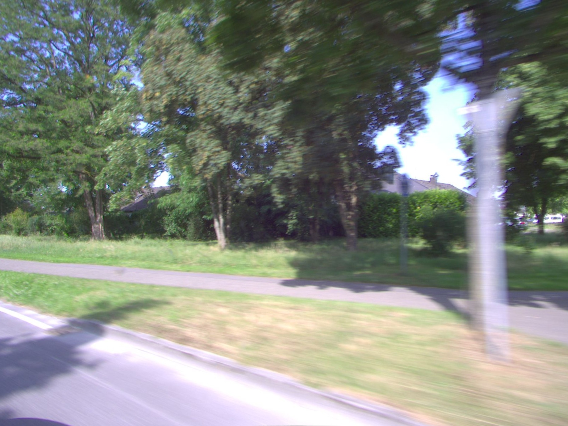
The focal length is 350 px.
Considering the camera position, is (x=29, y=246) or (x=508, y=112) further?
(x=29, y=246)

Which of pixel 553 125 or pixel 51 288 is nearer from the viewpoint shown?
pixel 51 288

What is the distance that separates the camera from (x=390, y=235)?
24.5 meters

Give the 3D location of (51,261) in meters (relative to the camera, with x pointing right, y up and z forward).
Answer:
(-9.52, -1.94, 14.57)

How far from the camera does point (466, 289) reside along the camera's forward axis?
752cm

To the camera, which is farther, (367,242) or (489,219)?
(367,242)

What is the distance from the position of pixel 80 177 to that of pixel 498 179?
2725 centimetres

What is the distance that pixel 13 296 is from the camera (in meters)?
7.46

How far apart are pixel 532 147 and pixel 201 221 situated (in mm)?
19724

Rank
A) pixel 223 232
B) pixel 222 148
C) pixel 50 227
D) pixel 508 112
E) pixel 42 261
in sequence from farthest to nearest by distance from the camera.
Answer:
pixel 50 227, pixel 223 232, pixel 42 261, pixel 222 148, pixel 508 112

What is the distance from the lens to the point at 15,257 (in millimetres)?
16353

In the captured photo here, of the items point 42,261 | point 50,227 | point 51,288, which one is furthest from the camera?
point 50,227

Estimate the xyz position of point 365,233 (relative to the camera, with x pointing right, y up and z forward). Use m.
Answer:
(5.70, -1.40, 24.15)

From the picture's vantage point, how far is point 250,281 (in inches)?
356

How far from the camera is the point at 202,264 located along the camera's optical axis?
41.1ft

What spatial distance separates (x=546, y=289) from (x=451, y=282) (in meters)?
1.86

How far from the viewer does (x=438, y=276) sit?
8834 millimetres

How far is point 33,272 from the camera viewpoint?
35.7 feet

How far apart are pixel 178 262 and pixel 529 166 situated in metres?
15.1

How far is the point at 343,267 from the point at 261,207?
16.7m

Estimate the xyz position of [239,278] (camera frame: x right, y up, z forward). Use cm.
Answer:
(-123, -175, 973)

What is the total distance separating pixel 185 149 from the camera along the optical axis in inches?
506

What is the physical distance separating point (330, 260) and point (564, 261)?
20.5 ft
